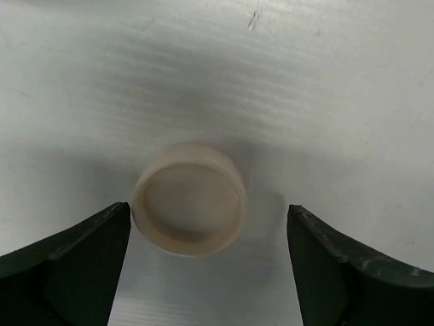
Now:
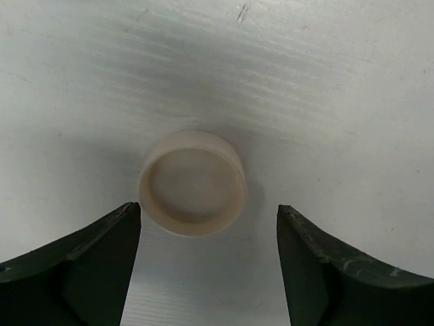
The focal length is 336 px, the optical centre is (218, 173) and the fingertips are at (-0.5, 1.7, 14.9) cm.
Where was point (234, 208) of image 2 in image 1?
[233, 227]
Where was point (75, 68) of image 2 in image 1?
[76, 82]
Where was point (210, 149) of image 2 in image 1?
[209, 164]
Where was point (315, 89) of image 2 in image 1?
[329, 98]
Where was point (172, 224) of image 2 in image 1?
[167, 242]
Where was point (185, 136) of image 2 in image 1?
[184, 149]
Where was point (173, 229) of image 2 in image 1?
[168, 247]
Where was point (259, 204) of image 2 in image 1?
[262, 222]
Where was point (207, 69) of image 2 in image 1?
[215, 80]
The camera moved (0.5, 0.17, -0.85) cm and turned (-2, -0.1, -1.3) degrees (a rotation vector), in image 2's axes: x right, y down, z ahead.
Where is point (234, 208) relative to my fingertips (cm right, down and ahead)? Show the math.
In image 1: (233, 227)
Lens distortion: small
Without the rotation = (233, 227) rotated by (2, 0.1, 1.3) degrees = (232, 215)
Shift in y = 215 − 208 = 7 px, too small to triangulate
Estimated depth ≈ 16.7 cm
Right of the camera = (x − centre x) × depth / focal length = (234 − 218) × 16.7 / 336 = 0.8 cm
Down from the camera = (y − centre y) × depth / focal length = (208 − 173) × 16.7 / 336 = 1.7 cm
Offset = (right, down, depth) − fingertips = (0.8, 1.7, 16.7) − (-0.5, 1.7, 14.9) = (1.3, 0.0, 1.8) cm
Between the fingers? maybe
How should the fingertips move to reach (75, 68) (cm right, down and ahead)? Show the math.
In image 1: (76, 82)
Lens distortion: small
Without the rotation = (76, 82) rotated by (2, 0.1, 1.3) degrees = (77, 66)
Shift in x = 77 − 75 = 2 px, too small to triangulate
Estimated depth ≈ 14.2 cm
Right of the camera = (x − centre x) × depth / focal length = (75 − 218) × 14.2 / 336 = -6.0 cm
Down from the camera = (y − centre y) × depth / focal length = (68 − 173) × 14.2 / 336 = -4.4 cm
Offset = (right, down, depth) − fingertips = (-6.0, -4.4, 14.2) − (-0.5, 1.7, 14.9) = (-5.5, -6.1, -0.7) cm
Between the fingers? no
